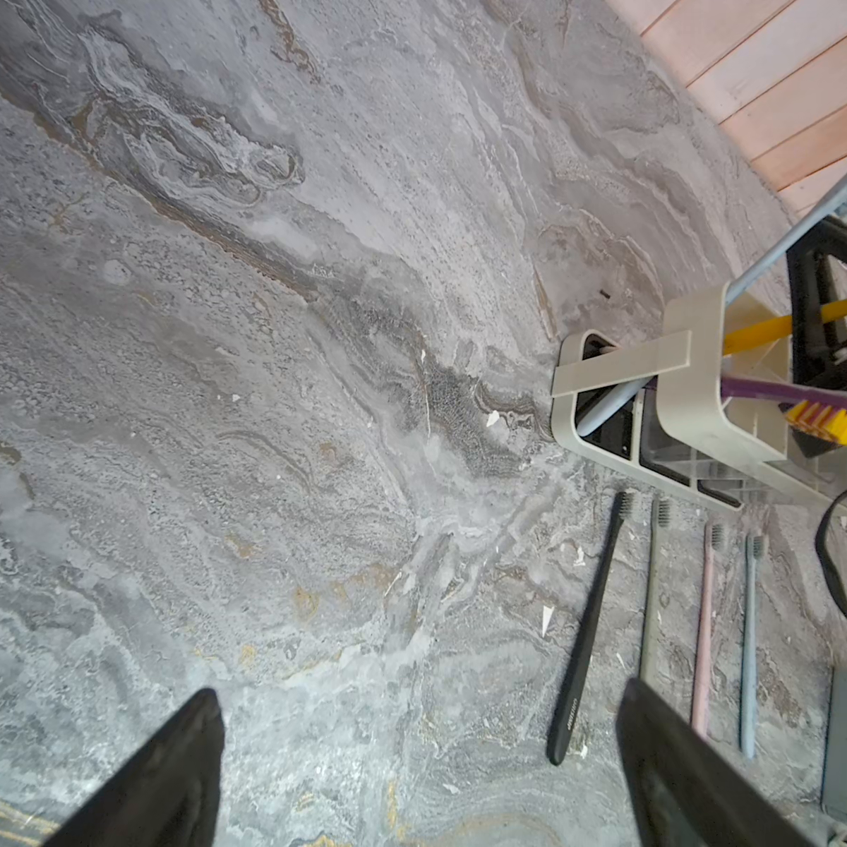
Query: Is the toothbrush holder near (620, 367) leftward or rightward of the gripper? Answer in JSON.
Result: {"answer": "right"}
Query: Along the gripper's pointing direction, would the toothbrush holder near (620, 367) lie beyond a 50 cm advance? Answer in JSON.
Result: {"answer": false}
